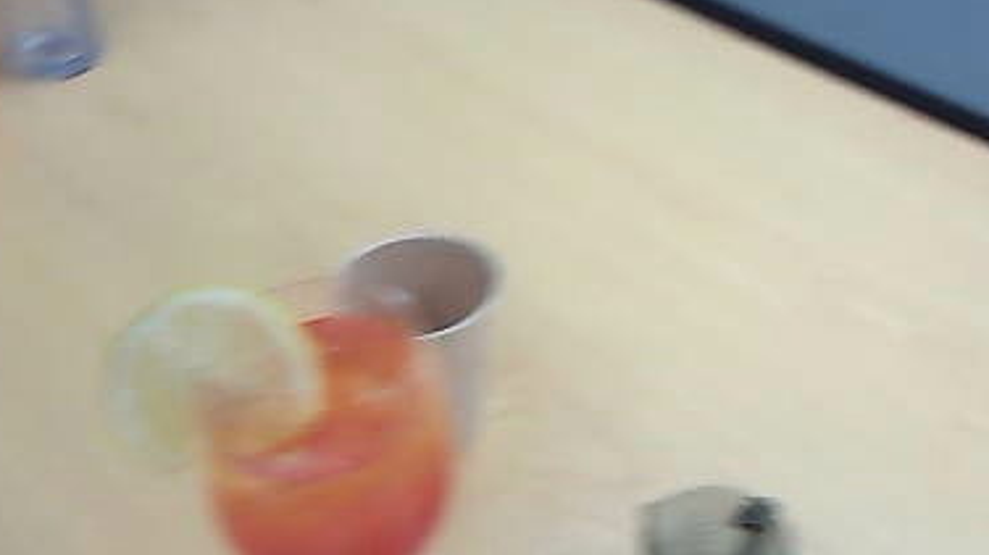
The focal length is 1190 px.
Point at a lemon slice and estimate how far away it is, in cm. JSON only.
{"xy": [219, 369], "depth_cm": 34.9}
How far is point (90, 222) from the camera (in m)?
0.73
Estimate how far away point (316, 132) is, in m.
0.80
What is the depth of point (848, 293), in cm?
67.6
